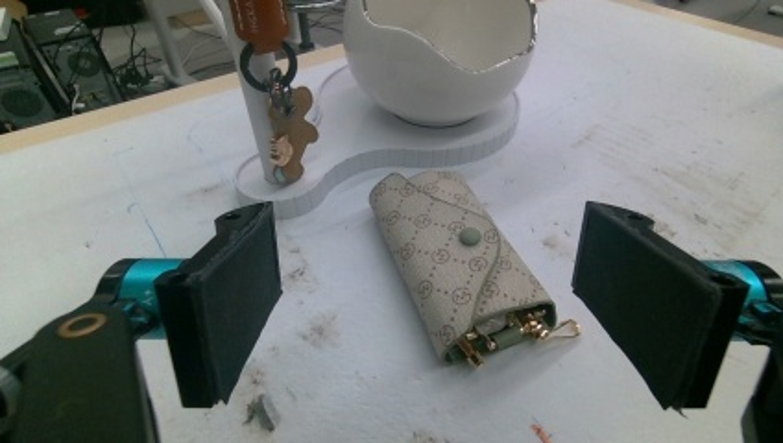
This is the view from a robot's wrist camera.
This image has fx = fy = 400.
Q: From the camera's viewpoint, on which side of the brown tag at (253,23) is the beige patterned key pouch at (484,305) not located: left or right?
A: Left
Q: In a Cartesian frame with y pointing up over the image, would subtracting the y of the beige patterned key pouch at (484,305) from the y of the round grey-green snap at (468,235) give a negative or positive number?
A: Positive
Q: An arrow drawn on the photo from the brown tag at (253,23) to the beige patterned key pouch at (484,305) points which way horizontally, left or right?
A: Right
